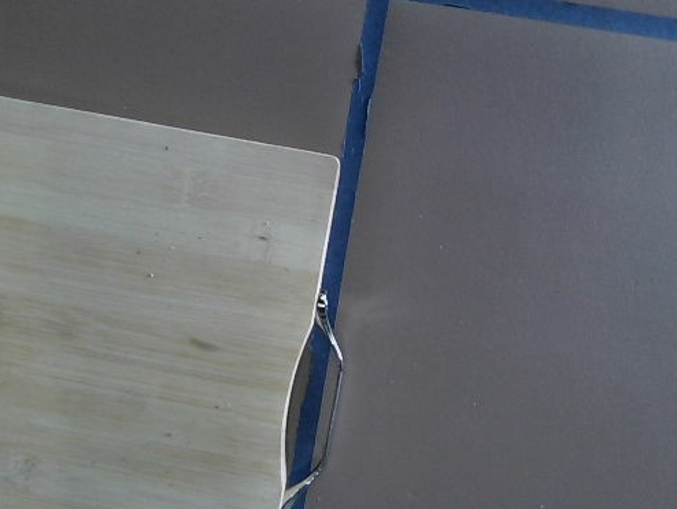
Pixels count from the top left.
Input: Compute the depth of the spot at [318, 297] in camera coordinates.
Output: About 30.9 centimetres
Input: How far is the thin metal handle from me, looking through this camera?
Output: About 31.7 centimetres
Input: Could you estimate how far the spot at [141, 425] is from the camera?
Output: About 31.0 centimetres
